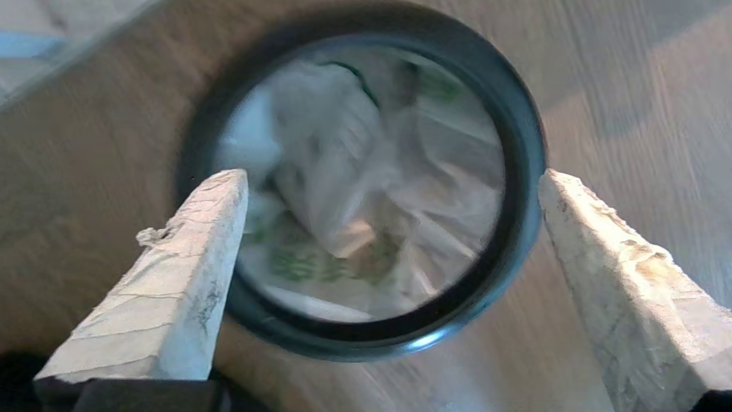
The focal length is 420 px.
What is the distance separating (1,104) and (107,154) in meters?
0.124

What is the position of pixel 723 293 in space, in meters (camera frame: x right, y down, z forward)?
(0.620, 0.151, 0.719)

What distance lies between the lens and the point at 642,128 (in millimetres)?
606

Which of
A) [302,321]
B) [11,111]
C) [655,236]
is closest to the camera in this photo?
[302,321]

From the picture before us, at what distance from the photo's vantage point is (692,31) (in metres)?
0.571

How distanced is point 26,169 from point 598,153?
0.772 meters

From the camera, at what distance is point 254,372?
651 millimetres

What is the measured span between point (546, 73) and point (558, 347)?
460 millimetres

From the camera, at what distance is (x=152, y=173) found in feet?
1.763

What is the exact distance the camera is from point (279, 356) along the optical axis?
0.651 meters

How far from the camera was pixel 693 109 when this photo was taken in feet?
1.992

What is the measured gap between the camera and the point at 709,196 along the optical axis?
65.6cm

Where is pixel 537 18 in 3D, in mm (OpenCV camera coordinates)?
(223, -245, 541)

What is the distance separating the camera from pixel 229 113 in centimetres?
22.0

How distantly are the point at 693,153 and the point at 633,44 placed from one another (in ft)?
0.666

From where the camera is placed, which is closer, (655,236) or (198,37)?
(198,37)

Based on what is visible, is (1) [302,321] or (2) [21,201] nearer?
(1) [302,321]
